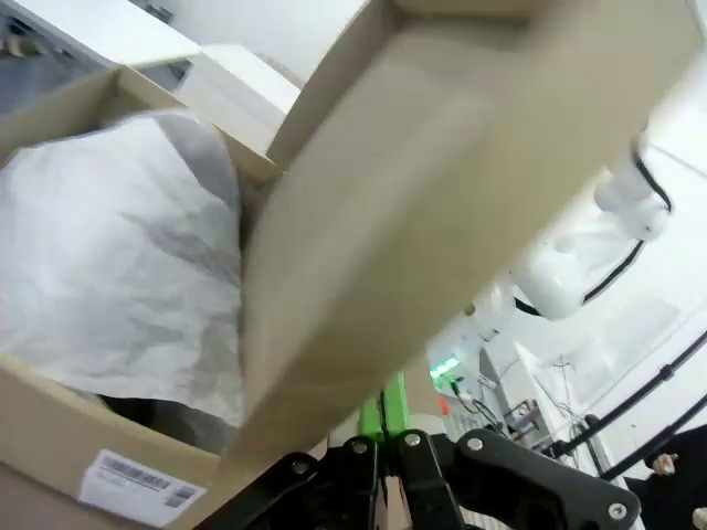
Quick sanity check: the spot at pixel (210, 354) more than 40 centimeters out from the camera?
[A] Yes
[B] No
B
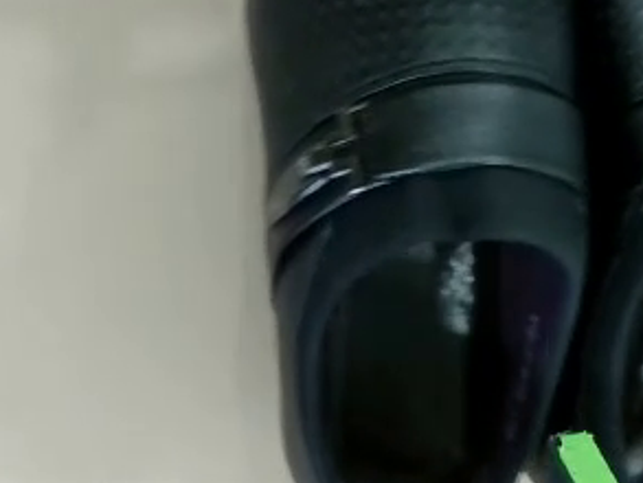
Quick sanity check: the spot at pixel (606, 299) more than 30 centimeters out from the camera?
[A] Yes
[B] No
B
